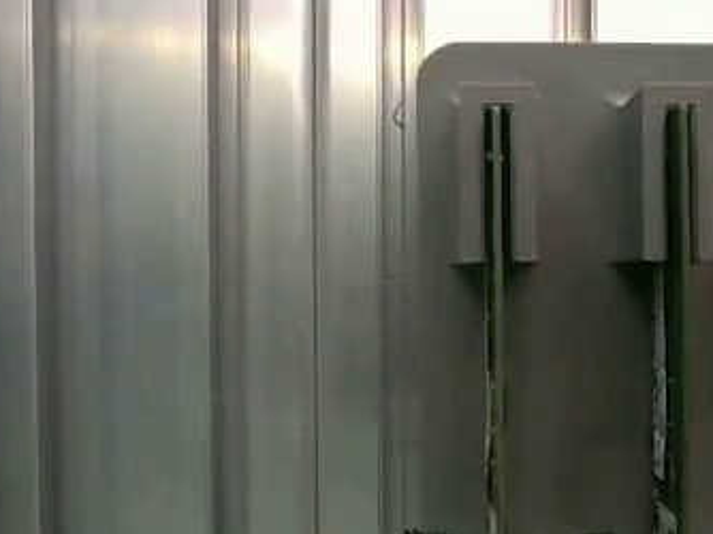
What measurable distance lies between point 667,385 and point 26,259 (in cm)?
14.5

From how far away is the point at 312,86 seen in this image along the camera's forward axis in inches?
7.83

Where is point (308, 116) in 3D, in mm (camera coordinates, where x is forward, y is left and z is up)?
(199, 10, 35)

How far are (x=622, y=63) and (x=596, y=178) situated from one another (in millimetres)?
27

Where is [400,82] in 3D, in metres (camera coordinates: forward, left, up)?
(0.197, -0.011, 0.043)

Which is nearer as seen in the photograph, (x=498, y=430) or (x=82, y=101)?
(x=498, y=430)

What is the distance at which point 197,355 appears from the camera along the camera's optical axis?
0.200 meters

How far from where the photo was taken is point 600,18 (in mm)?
190

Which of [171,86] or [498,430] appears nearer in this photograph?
[498,430]

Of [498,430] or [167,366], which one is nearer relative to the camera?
[498,430]

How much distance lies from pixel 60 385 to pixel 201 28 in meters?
0.088

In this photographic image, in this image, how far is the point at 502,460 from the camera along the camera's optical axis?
0.165 metres

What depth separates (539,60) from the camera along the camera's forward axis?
0.611ft

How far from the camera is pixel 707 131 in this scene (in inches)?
6.25

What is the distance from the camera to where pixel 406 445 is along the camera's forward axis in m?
0.195

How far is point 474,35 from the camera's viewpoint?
0.193 meters

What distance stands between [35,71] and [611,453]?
15.7 cm

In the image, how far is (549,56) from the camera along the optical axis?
0.186 metres

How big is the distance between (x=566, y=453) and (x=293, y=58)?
10.9 centimetres

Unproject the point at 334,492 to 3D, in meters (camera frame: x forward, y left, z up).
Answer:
(0.197, 0.005, -0.052)

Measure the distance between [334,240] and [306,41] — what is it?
1.82 inches
